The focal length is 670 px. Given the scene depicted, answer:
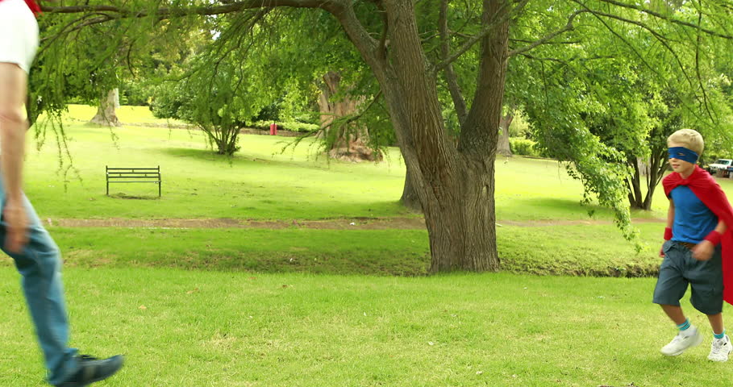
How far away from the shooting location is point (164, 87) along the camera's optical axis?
1319cm

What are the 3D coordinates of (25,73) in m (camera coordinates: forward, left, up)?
(2.71, 1.38, 0.48)

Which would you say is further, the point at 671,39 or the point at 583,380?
the point at 671,39

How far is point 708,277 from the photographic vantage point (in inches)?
205

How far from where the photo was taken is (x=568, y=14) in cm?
1288

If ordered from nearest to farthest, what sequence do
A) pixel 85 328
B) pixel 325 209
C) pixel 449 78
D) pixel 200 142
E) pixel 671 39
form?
pixel 85 328
pixel 671 39
pixel 449 78
pixel 325 209
pixel 200 142

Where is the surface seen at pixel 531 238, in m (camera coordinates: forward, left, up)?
(18.61, -4.56, -1.24)

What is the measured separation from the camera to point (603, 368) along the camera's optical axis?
5.12 m

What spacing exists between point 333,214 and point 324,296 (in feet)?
43.9

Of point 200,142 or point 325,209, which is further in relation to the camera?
point 200,142

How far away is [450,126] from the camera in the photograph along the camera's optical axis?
18.7 m

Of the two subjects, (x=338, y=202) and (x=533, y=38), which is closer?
(x=533, y=38)

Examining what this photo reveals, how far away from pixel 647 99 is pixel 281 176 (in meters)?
16.6

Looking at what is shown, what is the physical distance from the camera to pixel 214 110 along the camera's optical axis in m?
12.8

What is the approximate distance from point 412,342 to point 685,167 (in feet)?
8.65

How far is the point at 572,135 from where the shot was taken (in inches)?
605

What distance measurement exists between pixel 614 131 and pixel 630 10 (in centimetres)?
585

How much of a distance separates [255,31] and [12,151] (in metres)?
14.3

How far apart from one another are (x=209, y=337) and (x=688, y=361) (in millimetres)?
3968

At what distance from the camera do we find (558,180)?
37882 mm

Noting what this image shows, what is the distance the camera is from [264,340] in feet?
18.9

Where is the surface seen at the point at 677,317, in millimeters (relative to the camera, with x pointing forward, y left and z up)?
(5365, -2488, -989)

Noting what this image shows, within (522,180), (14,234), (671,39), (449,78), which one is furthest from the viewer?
(522,180)
